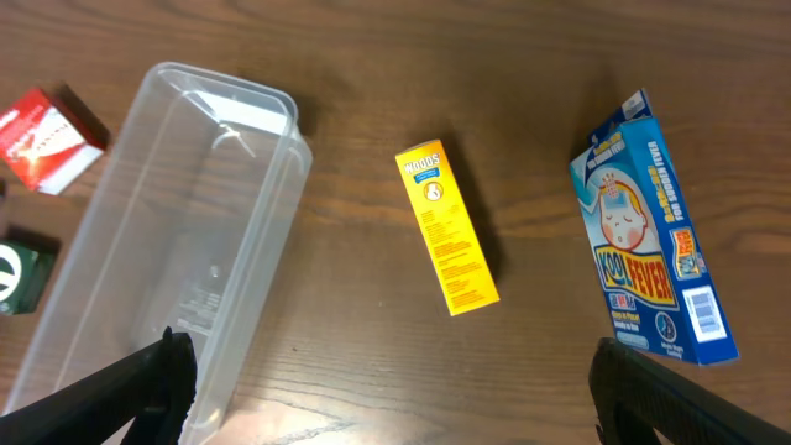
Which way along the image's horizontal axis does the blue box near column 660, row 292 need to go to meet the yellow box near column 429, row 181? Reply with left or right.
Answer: left
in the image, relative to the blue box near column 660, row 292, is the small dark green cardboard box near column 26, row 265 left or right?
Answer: left
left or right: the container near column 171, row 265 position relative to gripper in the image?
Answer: left
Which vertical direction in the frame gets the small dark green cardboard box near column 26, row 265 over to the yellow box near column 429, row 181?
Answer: up
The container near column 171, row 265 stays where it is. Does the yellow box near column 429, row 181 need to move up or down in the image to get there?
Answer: down
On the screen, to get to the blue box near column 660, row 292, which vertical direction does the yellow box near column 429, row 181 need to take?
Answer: down
